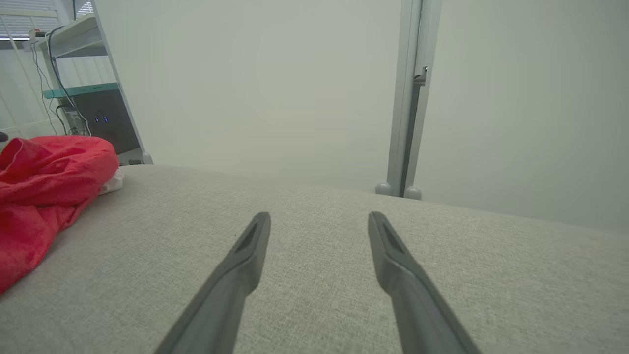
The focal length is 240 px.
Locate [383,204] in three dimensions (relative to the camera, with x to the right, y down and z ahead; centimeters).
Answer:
(8.0, 0.9, 28.0)

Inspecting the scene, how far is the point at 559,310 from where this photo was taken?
14.2 centimetres

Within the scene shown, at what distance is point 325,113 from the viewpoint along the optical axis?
23.71 inches

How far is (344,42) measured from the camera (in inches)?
20.54

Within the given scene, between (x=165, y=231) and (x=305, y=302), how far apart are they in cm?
16.4

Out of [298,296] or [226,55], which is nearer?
[298,296]

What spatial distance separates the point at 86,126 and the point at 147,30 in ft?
3.812

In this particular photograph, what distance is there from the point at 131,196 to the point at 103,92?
1755mm

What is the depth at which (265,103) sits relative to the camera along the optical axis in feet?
2.160

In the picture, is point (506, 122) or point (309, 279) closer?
point (309, 279)

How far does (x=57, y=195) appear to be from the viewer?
236 millimetres

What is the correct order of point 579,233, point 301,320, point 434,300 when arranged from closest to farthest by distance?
point 434,300 → point 301,320 → point 579,233

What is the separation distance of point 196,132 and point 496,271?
2.831 ft

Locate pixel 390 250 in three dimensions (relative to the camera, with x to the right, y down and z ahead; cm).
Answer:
(2.7, 1.9, 8.6)

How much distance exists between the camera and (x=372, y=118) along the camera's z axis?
561 millimetres

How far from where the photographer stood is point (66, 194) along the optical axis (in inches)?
9.67

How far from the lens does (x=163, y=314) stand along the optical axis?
14.8 cm

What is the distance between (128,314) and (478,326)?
8.35 inches

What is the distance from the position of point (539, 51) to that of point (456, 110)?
0.497ft

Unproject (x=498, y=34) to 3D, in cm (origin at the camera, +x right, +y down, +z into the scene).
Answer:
(32.4, -28.5, 40.8)

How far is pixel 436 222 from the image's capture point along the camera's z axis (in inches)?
9.45

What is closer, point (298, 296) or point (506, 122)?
point (298, 296)

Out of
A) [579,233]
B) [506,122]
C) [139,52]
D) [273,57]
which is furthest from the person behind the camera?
[139,52]
